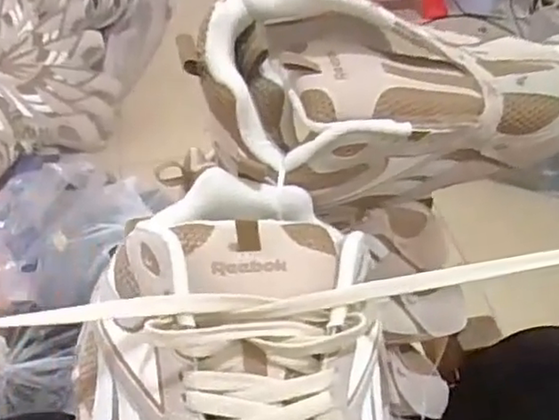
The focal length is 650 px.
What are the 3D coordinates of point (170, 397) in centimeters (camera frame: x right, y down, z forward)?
(-4.7, 8.2, 28.4)

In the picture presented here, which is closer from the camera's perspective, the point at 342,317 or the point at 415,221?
the point at 342,317

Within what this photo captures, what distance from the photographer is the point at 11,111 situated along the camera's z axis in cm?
130.4

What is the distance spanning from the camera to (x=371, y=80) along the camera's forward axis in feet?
1.17

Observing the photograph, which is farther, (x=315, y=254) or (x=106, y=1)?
(x=106, y=1)

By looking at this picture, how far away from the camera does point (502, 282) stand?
1092 mm

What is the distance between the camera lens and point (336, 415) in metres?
0.29

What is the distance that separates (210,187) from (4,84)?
111.3 cm

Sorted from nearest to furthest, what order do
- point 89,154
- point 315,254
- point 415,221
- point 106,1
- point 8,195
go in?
point 315,254, point 415,221, point 8,195, point 89,154, point 106,1

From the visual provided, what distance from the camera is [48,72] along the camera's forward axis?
1.34 m

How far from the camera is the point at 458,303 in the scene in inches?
21.06

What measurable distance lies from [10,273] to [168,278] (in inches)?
37.77

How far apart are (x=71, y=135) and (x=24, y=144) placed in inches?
3.78

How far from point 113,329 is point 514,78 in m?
0.27

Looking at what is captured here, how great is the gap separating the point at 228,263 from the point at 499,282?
0.89m

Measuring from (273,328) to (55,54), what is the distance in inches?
49.45

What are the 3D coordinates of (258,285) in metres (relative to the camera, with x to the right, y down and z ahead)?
(-0.010, 0.035, 0.302)

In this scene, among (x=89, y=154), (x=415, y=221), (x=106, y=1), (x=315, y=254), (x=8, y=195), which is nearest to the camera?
(x=315, y=254)

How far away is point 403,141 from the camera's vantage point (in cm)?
34.9

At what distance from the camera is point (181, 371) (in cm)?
28.3

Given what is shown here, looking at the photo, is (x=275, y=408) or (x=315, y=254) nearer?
(x=275, y=408)

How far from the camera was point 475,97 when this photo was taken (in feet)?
1.23

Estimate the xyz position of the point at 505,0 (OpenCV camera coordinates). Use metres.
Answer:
(0.647, -0.598, 1.845)
